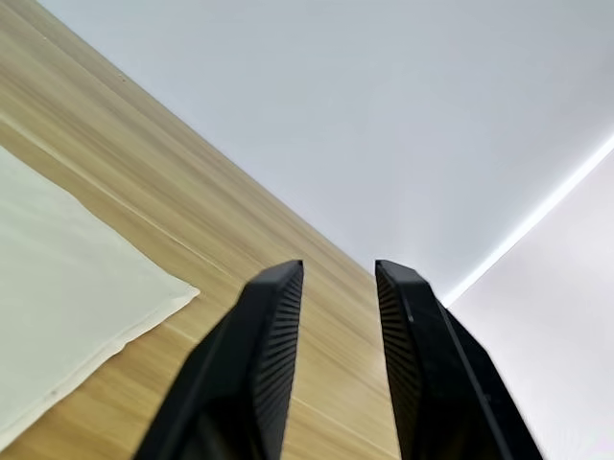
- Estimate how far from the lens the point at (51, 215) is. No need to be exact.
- 23 cm
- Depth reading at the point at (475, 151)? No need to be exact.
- 64 cm
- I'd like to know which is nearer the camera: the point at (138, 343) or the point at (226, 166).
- the point at (138, 343)
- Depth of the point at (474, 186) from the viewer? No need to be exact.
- 68 cm
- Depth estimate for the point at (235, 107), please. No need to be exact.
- 55 cm
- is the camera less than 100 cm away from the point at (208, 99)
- yes
